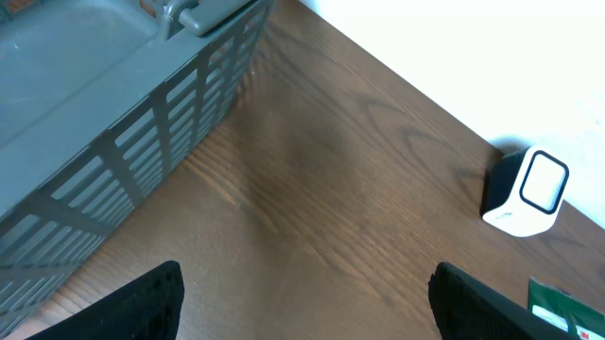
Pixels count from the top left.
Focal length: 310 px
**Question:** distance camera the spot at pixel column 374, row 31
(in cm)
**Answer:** Around 50.3cm.

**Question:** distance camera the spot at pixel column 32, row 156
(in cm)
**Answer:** Around 9.5cm.

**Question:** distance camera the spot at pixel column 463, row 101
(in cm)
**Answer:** Around 52.3cm.

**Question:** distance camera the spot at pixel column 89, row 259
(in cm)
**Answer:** Around 31.1cm.

